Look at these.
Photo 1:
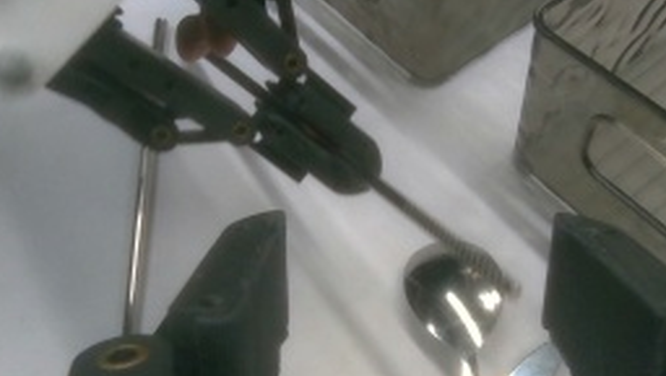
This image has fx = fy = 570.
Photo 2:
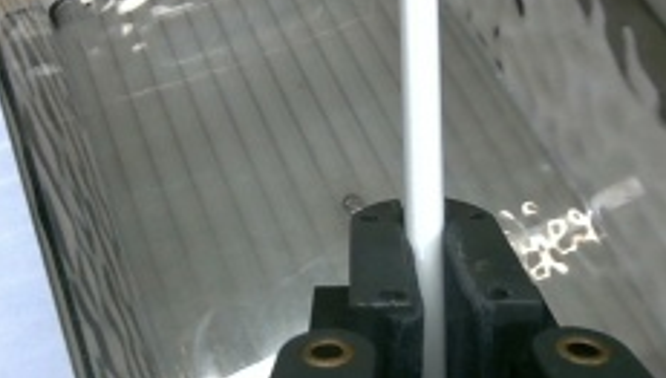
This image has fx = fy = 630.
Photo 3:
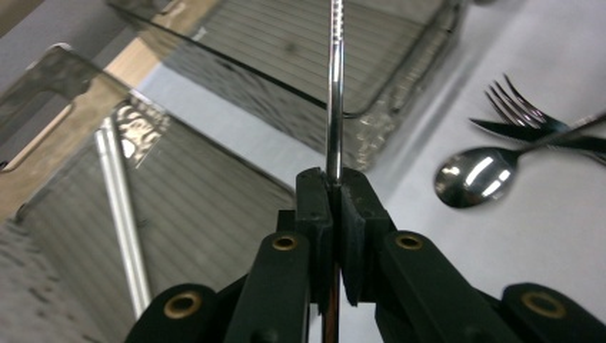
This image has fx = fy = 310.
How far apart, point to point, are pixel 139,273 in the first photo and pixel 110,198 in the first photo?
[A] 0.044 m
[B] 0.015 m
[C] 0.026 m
[A] 0.044 m

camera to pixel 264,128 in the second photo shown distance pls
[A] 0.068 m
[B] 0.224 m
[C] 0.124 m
[B] 0.224 m

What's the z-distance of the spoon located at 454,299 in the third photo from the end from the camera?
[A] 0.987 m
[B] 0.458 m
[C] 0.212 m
[C] 0.212 m

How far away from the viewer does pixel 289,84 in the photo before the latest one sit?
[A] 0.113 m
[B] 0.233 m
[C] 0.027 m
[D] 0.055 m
[B] 0.233 m

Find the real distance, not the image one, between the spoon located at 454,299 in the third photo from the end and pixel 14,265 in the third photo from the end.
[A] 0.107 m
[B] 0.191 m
[B] 0.191 m

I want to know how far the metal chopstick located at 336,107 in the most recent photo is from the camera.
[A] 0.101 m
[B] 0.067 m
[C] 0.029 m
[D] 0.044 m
[A] 0.101 m

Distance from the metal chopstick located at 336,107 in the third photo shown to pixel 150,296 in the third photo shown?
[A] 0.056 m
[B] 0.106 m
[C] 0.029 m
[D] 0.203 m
[D] 0.203 m

